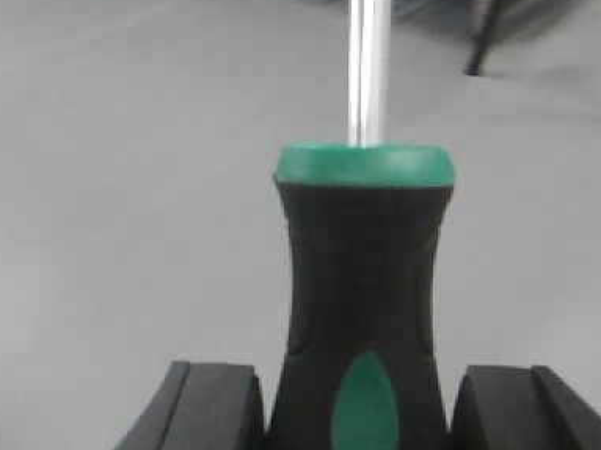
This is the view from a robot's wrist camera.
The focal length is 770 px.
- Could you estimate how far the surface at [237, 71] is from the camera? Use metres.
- 2.62 meters.
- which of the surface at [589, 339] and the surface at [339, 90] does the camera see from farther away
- The surface at [339, 90].
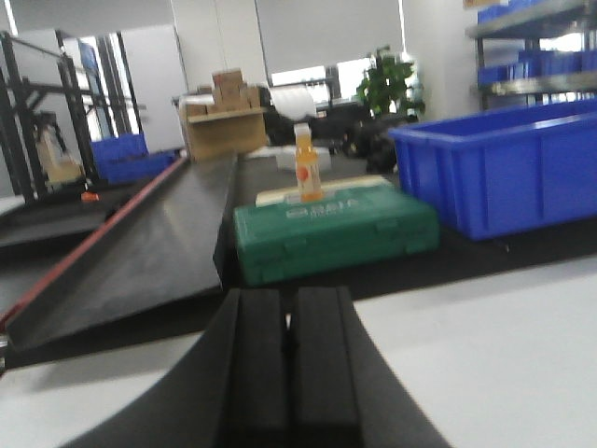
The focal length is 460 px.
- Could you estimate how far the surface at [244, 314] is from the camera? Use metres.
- 0.10 meters.
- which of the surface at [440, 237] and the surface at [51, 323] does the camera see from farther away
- The surface at [440, 237].
